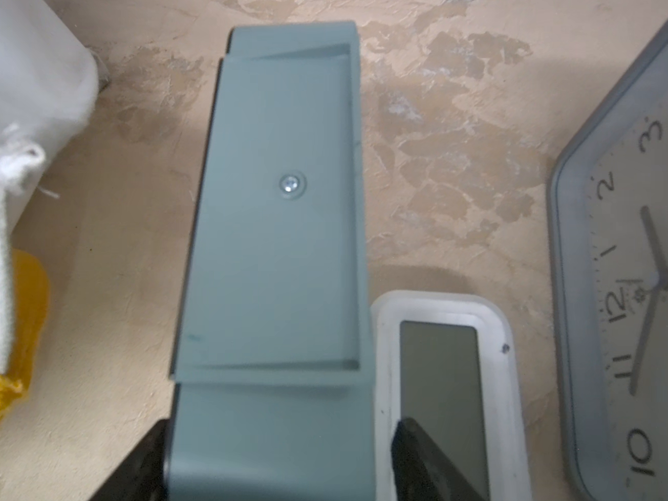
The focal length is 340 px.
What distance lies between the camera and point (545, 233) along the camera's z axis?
0.191m

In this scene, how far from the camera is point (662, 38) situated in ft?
0.439

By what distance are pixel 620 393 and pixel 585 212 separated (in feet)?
0.235

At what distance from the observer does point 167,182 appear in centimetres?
20.7

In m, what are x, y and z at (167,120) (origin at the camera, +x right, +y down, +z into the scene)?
(-0.118, -0.085, 0.226)

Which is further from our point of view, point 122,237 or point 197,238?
point 122,237

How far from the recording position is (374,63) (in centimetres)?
23.9

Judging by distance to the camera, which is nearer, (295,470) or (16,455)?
(295,470)

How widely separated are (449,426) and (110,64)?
0.317 metres

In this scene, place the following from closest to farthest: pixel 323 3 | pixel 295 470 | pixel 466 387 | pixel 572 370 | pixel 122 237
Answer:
1. pixel 295 470
2. pixel 466 387
3. pixel 572 370
4. pixel 122 237
5. pixel 323 3

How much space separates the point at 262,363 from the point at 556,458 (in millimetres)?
146

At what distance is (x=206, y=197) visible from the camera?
0.084m

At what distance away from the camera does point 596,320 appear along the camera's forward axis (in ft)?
0.506

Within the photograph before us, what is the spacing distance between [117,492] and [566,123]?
0.840 ft

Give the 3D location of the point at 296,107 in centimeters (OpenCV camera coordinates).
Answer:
(-1.1, -3.7, 9.6)

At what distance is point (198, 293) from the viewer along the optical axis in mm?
74

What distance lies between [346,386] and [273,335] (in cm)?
1.8

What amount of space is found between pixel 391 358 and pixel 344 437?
0.240ft

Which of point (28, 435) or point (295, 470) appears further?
point (28, 435)

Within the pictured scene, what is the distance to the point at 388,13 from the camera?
0.257 metres

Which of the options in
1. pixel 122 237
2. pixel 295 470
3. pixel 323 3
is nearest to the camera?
pixel 295 470

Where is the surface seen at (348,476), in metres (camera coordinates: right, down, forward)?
(0.002, 0.041, 0.068)

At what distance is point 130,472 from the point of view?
68 millimetres
